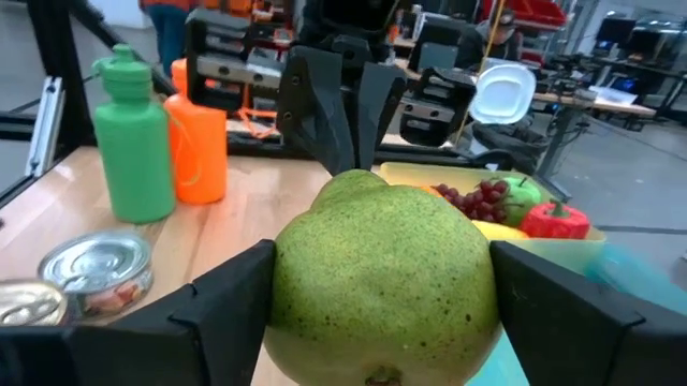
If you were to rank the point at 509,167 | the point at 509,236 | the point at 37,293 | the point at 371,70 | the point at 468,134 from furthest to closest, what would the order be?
the point at 468,134 → the point at 509,167 → the point at 509,236 → the point at 37,293 → the point at 371,70

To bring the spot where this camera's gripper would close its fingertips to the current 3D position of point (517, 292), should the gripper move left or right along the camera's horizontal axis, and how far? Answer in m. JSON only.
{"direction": "right", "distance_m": 0.032}

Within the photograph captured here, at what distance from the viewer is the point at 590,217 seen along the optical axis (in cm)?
239.9

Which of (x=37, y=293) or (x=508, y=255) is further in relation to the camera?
(x=37, y=293)

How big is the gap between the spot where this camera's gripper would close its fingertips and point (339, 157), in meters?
0.078

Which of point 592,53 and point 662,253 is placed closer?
point 662,253

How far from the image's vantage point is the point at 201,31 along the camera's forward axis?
0.191 metres

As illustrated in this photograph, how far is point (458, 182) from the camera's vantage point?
542 mm

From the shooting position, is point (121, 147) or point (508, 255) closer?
point (508, 255)

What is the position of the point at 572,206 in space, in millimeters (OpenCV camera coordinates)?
(1655, 89, 2512)

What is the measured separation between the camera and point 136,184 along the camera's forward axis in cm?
39.7

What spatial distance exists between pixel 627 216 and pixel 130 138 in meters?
3.122

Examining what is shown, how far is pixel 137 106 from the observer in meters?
0.368

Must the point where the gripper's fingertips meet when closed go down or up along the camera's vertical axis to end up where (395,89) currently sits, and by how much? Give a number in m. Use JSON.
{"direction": "up", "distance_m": 0.083}

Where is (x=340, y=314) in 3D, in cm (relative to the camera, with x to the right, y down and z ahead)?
(-0.1, 3.0, 8.6)

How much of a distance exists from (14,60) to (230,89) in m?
4.260

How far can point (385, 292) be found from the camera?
0.283 ft

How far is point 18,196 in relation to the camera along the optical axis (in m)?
0.427

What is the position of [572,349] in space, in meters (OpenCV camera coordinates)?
(0.045, 0.031, 0.069)

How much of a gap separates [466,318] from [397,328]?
18 mm

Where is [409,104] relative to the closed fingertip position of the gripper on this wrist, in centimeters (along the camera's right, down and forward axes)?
(3.4, -8.0, 13.0)

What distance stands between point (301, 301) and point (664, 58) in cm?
593.9

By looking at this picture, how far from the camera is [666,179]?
3.271m

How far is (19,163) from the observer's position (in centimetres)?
50.6

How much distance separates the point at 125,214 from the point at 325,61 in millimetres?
346

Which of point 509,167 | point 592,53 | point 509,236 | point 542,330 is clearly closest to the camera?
point 542,330

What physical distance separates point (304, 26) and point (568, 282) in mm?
214
